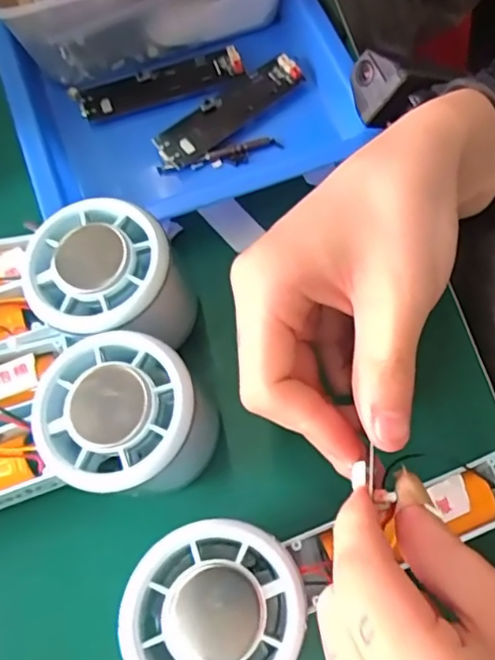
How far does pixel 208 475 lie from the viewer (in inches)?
10.35

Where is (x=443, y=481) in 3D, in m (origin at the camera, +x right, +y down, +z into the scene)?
(0.078, 0.060, 0.227)

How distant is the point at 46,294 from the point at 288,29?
21.6 cm

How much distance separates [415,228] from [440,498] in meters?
0.11

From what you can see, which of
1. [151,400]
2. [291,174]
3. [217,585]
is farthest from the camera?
[291,174]

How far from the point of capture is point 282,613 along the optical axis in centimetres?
19.1

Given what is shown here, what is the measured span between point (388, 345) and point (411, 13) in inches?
22.29

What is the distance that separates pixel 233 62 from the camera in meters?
0.33

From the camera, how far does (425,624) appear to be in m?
0.14

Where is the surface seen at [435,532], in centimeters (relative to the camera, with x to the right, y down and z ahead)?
(6.1, 6.5, 18.3)

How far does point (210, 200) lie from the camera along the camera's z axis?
286 mm

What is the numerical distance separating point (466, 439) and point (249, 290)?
0.403ft

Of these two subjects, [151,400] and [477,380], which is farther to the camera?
[477,380]

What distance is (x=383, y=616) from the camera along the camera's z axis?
0.15 meters

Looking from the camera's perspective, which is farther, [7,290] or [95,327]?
[7,290]

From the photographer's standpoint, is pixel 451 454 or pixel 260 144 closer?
pixel 451 454

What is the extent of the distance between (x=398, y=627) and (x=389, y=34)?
2.094 feet

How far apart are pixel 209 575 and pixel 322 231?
11.9 cm

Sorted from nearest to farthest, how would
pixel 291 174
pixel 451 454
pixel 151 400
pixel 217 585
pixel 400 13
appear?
pixel 217 585 < pixel 151 400 < pixel 451 454 < pixel 291 174 < pixel 400 13

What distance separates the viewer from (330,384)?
0.25 metres

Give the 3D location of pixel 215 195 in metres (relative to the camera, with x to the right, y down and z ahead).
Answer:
(-0.014, -0.065, 0.288)

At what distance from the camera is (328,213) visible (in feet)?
0.66

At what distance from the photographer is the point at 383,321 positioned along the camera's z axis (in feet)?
0.65
